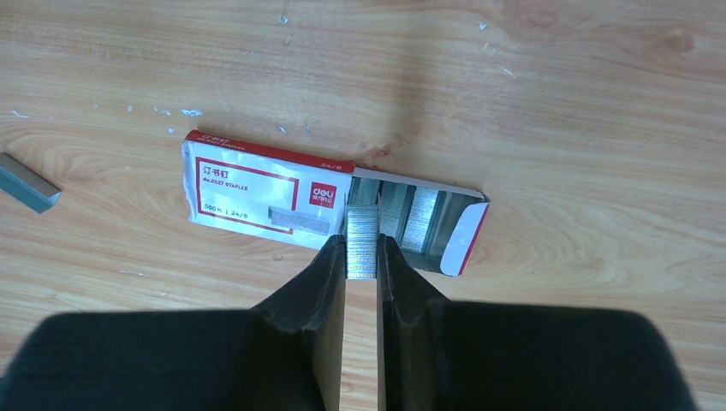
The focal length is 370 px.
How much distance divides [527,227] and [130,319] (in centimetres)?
15.5

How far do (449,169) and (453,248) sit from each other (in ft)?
0.11

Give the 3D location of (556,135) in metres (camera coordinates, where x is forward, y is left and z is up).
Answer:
(0.138, -0.075, 0.026)

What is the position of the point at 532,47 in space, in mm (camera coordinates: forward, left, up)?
(125, -59, 53)

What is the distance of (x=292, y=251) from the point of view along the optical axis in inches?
6.96

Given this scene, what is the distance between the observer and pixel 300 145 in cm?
15.1

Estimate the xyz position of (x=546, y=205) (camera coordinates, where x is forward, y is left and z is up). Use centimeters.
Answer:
(15.1, -7.8, -0.1)

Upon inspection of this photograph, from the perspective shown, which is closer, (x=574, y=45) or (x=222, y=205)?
(x=574, y=45)

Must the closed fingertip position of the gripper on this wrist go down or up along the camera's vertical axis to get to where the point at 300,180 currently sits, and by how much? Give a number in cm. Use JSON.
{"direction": "up", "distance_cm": 2.7}

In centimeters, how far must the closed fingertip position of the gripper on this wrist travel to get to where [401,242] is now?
2.7

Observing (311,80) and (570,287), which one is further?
(570,287)

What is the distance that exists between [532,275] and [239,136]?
0.472ft

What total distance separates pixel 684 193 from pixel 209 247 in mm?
207

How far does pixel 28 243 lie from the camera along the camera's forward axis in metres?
0.19

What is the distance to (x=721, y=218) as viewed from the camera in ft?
0.48

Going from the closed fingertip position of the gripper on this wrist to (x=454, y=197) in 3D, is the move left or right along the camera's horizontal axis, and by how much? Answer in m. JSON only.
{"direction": "right", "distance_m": 0.044}

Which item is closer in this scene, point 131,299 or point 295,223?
point 295,223

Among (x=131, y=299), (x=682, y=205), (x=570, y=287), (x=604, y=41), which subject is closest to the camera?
(x=604, y=41)

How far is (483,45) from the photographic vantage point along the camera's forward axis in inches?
4.97

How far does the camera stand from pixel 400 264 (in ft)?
0.37

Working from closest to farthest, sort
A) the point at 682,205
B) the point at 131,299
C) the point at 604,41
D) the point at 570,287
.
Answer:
the point at 604,41
the point at 682,205
the point at 570,287
the point at 131,299

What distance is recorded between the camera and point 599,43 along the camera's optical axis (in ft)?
0.40

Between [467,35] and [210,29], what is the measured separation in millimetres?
92

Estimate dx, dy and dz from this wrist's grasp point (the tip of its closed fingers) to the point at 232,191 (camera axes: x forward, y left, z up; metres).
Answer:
(0.001, 0.046, 0.023)

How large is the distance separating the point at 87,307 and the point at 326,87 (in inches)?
7.64

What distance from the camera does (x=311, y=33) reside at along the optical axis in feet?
0.43

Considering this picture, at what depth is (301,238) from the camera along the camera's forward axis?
0.518 ft
